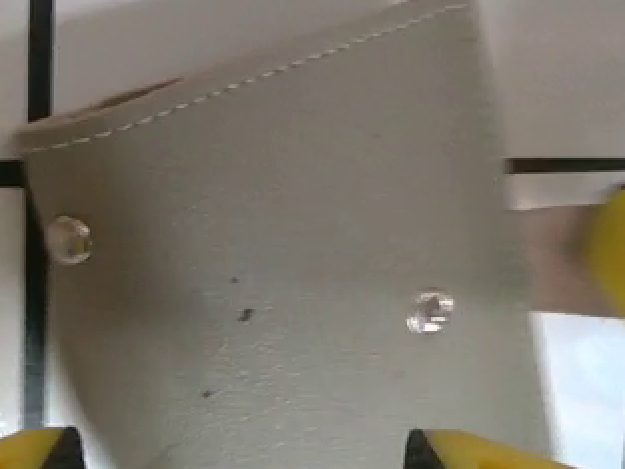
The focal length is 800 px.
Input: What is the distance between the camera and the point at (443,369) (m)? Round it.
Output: 0.14 meters
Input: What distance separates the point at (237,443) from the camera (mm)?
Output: 123 millimeters
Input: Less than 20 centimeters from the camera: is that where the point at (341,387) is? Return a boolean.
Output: true
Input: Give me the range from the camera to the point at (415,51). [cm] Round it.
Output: 13 centimeters
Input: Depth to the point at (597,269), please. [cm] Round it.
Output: 15 centimeters
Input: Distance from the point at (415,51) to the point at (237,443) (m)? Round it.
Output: 0.07 meters
